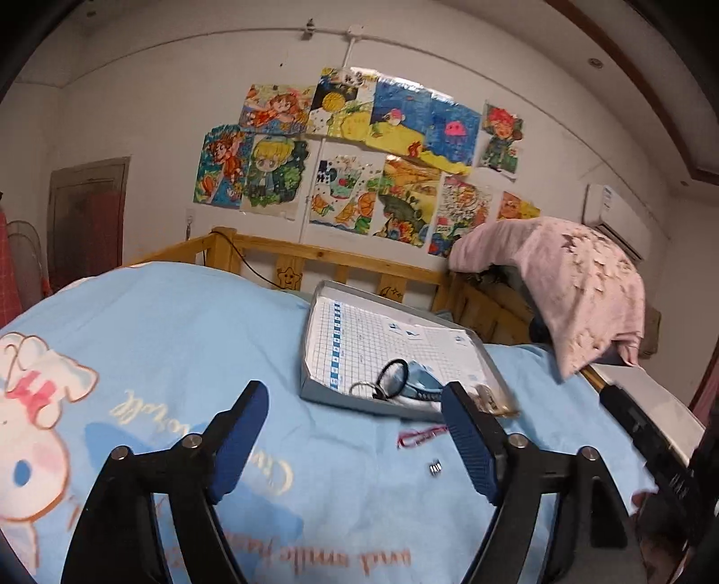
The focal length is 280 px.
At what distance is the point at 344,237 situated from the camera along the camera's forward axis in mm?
1147

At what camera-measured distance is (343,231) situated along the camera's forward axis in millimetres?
1137

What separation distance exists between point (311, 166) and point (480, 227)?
740mm

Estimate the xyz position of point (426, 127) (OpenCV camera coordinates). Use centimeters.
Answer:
(30.7, -80.6, 97.5)

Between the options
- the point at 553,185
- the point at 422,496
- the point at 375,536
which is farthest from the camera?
the point at 553,185

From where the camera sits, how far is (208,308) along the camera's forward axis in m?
0.327

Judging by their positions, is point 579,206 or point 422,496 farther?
point 579,206

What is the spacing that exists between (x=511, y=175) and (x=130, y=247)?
195.6 centimetres

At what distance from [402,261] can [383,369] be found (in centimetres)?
89.9

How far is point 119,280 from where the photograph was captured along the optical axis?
0.312 metres

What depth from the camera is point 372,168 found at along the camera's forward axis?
104.1 cm

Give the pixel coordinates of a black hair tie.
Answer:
(392,378)

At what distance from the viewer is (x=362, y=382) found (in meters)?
0.359

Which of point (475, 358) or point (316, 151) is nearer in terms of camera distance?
point (475, 358)

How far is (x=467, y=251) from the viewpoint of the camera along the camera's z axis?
39.82 inches

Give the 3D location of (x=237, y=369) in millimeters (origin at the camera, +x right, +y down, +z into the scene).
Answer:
(-135, 64, 292)

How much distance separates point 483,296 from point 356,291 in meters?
0.675

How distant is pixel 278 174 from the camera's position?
102.2 centimetres
